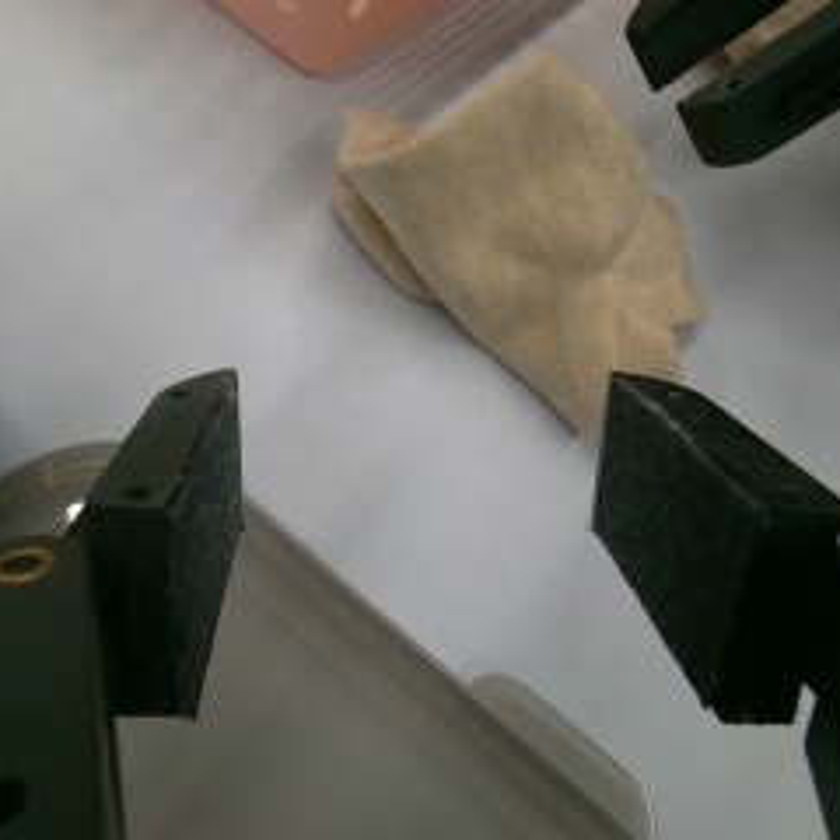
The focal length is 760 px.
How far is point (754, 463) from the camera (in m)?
0.08
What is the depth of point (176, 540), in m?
0.07
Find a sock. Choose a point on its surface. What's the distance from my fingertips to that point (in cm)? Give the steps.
Where the fingertips would meet: pixel (414, 432), depth ≈ 11.2 cm
Sock: pixel (533, 225), depth ≈ 16.8 cm
Forward = object depth - fingertip depth = 16.8 - 11.2 = 5.6 cm
Right of the fingertips ≈ 3.2 cm
Down from the fingertips ≈ -4.5 cm
Distance = √(forward² + right² + down²) = √(5.6² + 3.2² + (-4.5)²) = 7.9 cm
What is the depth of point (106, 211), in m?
0.19
